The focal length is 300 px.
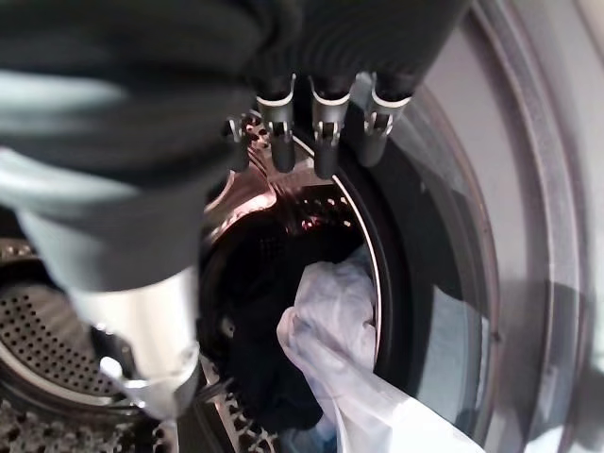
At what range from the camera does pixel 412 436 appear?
0.643 ft

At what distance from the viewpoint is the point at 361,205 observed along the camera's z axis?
21.3cm

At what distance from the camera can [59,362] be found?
0.43 m

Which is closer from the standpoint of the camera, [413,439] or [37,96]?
[37,96]

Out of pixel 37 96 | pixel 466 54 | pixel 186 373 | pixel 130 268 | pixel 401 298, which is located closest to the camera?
pixel 37 96

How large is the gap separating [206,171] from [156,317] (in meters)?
0.04

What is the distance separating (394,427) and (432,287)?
0.10 metres

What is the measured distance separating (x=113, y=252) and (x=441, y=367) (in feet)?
0.69

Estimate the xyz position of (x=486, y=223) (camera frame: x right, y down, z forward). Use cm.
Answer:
(11.0, -1.0, 16.6)

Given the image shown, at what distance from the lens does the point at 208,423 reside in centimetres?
41.0

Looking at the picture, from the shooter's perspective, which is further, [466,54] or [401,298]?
[401,298]

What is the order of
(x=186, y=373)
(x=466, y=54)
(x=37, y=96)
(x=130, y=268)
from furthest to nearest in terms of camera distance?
(x=466, y=54) → (x=186, y=373) → (x=130, y=268) → (x=37, y=96)

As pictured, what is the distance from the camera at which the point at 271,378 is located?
27.3 cm

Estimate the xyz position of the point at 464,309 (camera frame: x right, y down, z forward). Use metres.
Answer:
(0.107, 0.042, 0.182)

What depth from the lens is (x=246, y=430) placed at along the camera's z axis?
1.305 ft

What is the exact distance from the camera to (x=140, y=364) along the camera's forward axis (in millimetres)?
88

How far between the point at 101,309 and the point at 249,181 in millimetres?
523

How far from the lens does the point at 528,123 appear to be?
6.73 inches

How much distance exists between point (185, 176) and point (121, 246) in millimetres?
20

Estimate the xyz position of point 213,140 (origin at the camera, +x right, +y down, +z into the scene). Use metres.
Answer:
(-0.016, -0.022, 0.065)

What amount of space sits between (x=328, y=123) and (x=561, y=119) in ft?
0.47

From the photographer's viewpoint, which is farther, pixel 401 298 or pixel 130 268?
pixel 401 298

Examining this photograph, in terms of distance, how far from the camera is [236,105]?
2.48 inches
